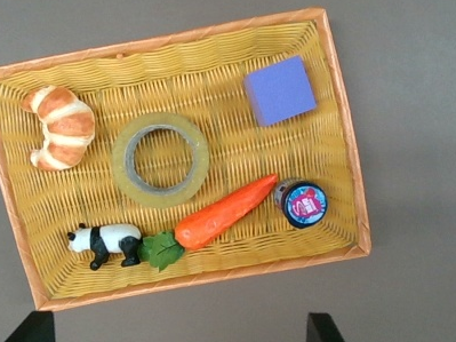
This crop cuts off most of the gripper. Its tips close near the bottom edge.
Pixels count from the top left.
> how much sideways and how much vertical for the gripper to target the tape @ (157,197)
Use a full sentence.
Lining the jaws up with the tape requires a translation of 5 cm to the left and 0 cm up.
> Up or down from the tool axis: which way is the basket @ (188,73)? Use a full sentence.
For pointing at the basket @ (188,73), the required vertical shift in the end effector's frame is up.
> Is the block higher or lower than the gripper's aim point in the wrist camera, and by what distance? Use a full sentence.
Viewed through the wrist-mounted camera, the block is displaced vertically from the gripper's boresight by 12 cm up.
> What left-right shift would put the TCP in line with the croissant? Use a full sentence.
The sideways correction needed to align the end effector with the croissant is 15 cm to the left.
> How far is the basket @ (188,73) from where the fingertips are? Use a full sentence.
The separation between the fingertips and the basket measures 42 cm.
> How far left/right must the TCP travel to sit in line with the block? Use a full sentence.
The side-to-side move that centers the gripper on the block is 9 cm to the right.
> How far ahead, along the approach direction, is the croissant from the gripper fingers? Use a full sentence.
The axial distance from the jaws to the croissant is 35 cm.
